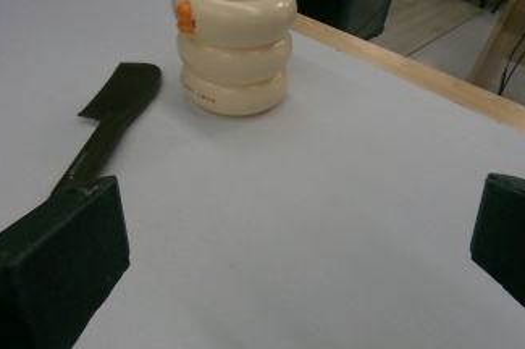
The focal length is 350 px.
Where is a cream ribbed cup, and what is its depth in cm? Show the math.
Pixel: (236, 54)
Edges: (181, 58), (288, 58)
Apparent span = 288 - 181 = 107 px
Real span: about 9.0 cm
Depth = focal length * real span / apparent span = 350 * 9.0 / 107 = 29.4 cm
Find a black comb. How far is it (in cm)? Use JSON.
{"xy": [110, 121], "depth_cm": 29.1}
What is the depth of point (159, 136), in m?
0.30
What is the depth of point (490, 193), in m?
0.08
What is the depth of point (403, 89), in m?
0.39
